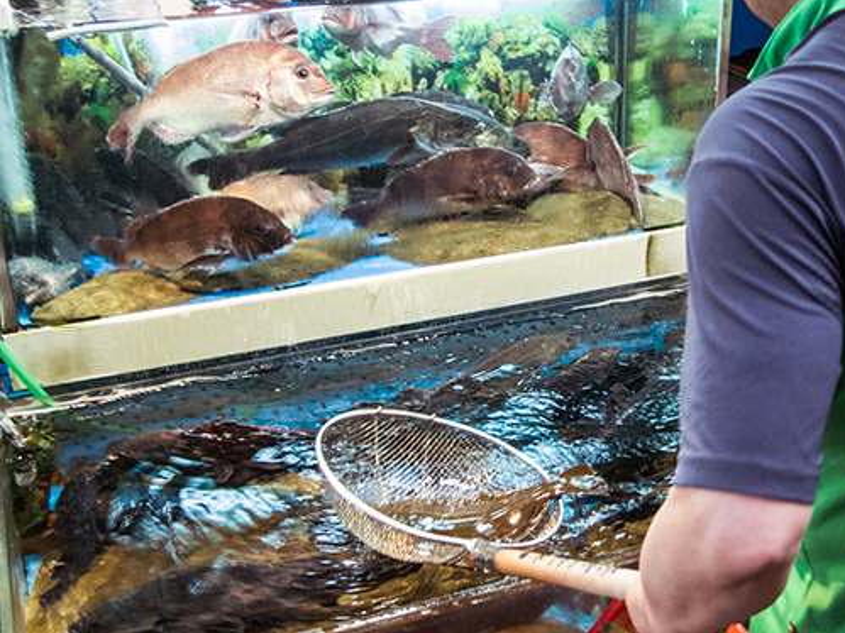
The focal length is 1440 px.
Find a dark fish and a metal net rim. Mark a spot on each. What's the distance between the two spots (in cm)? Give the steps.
Dark fish: pixel (234, 599), depth ≈ 157.6 cm
Metal net rim: pixel (402, 525), depth ≈ 146.5 cm
Gap across the image ≈ 21.6 cm
Depth gap = 157.6 - 146.5 = 11.1 cm
Total distance = √(gap across the image² + depth gap²) = √(21.6² + 11.1²) = 24.3 cm
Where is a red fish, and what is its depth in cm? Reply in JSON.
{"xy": [226, 95], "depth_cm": 192.1}
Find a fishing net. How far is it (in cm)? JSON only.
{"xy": [429, 484], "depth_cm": 163.1}
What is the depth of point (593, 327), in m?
2.11
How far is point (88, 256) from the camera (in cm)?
191.2
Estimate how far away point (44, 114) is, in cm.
182.5
